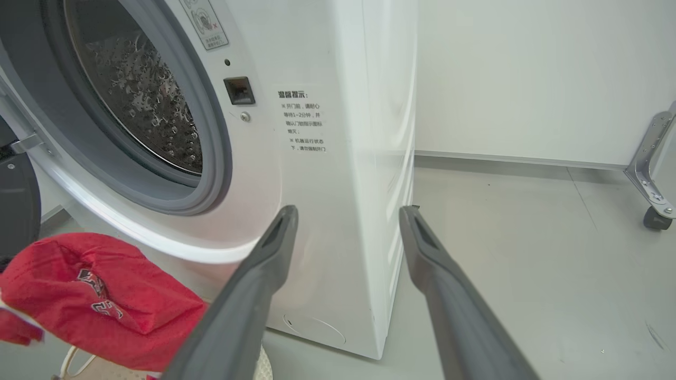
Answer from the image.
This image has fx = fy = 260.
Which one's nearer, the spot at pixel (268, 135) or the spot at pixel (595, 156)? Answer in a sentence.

The spot at pixel (268, 135) is nearer the lens.

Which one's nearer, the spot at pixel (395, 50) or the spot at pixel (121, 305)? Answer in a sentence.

The spot at pixel (121, 305) is nearer the lens.

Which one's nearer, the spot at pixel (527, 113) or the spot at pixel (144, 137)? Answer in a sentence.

The spot at pixel (144, 137) is nearer the lens.

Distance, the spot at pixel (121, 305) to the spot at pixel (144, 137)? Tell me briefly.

approx 30.7 cm

